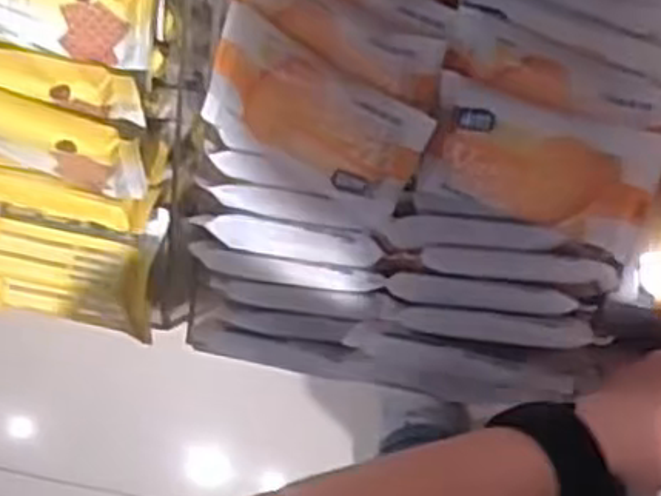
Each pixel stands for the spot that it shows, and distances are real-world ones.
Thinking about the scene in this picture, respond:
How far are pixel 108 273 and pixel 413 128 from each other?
17.4 centimetres

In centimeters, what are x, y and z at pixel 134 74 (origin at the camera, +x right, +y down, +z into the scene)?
(-9.3, -8.2, 49.8)

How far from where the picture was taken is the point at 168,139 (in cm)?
53.3

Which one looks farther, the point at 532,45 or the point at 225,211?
the point at 225,211

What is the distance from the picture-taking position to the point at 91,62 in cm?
48.4

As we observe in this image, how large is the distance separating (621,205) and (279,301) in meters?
0.184

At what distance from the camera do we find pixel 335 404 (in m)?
1.332

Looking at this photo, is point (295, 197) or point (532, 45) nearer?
point (532, 45)

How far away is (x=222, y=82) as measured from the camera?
511 millimetres

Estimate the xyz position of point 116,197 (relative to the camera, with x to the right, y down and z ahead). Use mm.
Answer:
(-106, -24, 513)

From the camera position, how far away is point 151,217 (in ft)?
1.743

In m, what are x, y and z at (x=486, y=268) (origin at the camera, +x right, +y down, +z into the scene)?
(0.077, 0.010, 0.493)

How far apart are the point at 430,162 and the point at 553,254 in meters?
0.077

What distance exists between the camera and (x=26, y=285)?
0.565m

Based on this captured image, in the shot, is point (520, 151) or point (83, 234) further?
point (83, 234)

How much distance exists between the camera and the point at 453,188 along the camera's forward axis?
0.499 m

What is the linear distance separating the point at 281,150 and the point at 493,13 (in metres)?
0.123

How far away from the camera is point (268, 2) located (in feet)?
1.590

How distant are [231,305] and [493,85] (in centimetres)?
18.5

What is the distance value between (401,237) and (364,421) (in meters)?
0.849

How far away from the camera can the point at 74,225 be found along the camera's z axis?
0.544 meters
